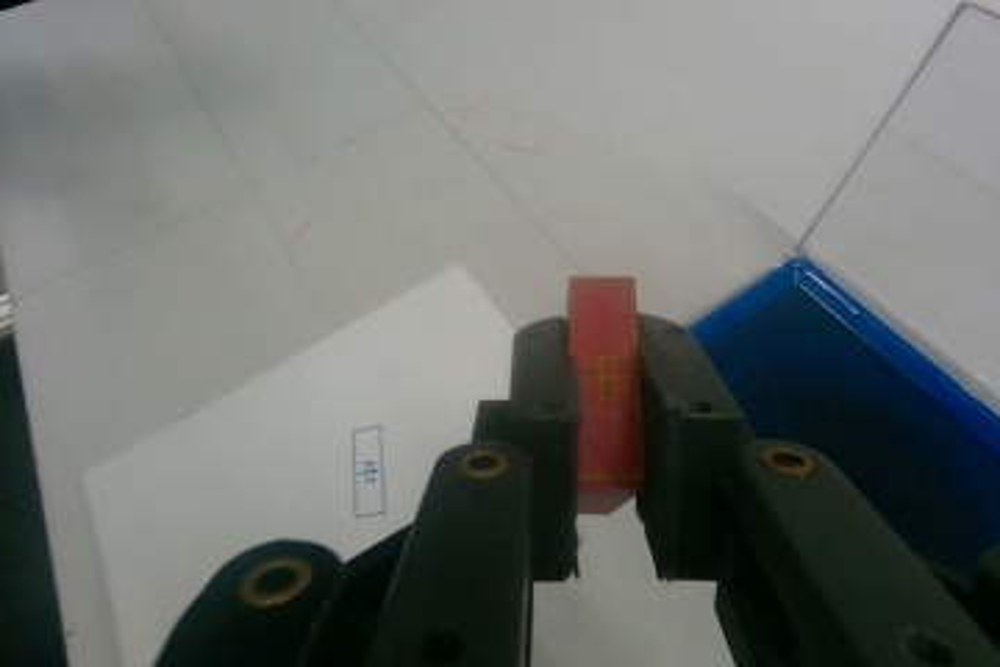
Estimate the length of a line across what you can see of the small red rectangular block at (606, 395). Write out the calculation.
Physical size ≈ 3.9 cm
Edge pixels: (600, 278), (612, 511)
Apparent size = √((612 - 600)² + (511 - 278)²) = 233 px
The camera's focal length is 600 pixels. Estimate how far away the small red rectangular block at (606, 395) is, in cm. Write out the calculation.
Depth = focal length · physical size / apparent size = 600 · 3.9 / 233 = 10.0 cm
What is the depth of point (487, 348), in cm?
21.5
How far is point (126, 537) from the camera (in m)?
0.189
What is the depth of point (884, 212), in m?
0.233
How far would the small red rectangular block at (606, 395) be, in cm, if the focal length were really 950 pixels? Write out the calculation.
Depth = focal length · physical size / apparent size = 950 · 3.9 / 233 = 15.9 cm
